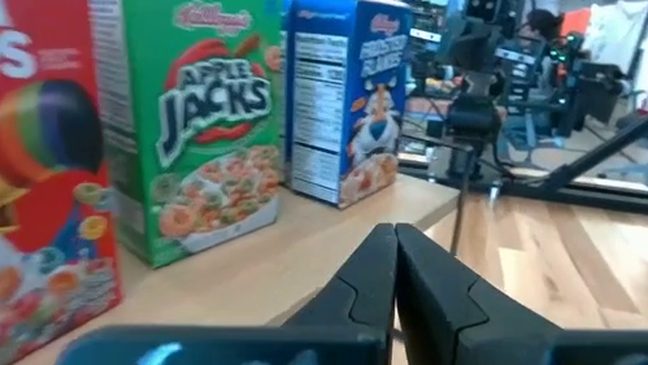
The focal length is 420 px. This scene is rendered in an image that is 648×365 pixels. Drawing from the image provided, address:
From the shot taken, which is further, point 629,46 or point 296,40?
point 629,46

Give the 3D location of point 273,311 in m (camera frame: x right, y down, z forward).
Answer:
(-0.019, 0.050, 0.167)

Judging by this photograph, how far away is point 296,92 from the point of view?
260 millimetres

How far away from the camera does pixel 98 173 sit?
14.9 centimetres

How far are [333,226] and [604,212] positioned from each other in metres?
0.613

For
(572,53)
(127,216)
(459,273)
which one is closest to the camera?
(459,273)

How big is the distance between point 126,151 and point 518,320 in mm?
167

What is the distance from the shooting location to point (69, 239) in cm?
14.6

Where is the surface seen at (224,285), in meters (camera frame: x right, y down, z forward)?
(-0.042, 0.043, 0.182)

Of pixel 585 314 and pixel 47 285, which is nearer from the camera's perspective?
pixel 47 285

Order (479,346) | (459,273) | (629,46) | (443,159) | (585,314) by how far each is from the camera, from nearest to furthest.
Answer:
(479,346) → (459,273) → (585,314) → (443,159) → (629,46)

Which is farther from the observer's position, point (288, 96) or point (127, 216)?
point (288, 96)

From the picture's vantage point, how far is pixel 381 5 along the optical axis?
240 mm

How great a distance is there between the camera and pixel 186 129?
18.5 centimetres

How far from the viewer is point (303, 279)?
0.618 feet

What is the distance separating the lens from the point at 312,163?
266mm

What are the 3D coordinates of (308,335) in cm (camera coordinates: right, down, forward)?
(-0.1, 1.3, 3.5)

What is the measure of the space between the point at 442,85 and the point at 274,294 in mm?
1768

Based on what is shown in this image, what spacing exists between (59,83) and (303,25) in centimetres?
14.8

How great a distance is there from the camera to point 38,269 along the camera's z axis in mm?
140

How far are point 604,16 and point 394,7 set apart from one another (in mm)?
5012

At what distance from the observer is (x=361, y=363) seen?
3.6cm

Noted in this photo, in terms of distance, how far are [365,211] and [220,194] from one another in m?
0.092
